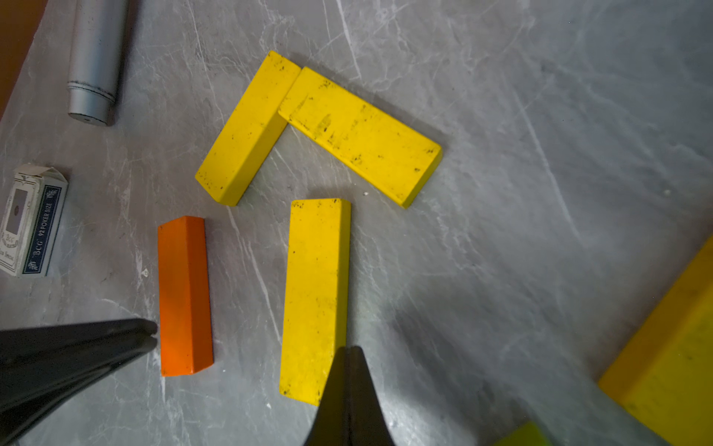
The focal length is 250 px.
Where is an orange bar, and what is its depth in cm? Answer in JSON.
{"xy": [184, 301], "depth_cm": 15.5}
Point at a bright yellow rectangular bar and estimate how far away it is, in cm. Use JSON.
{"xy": [253, 127], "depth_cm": 14.9}
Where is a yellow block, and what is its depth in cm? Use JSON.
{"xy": [320, 219], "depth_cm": 12.6}
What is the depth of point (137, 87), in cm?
23.0
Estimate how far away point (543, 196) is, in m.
0.105
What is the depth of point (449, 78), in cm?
12.6
